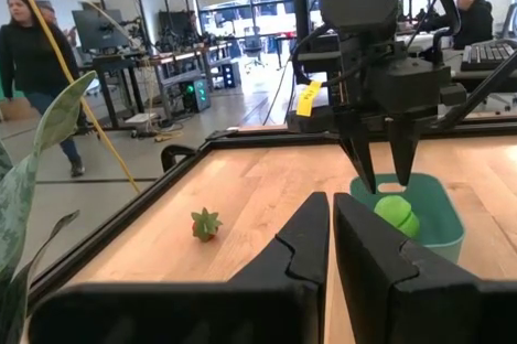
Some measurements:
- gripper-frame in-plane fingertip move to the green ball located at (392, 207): 85 mm to the right, 127 mm down
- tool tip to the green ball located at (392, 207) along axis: 229 mm
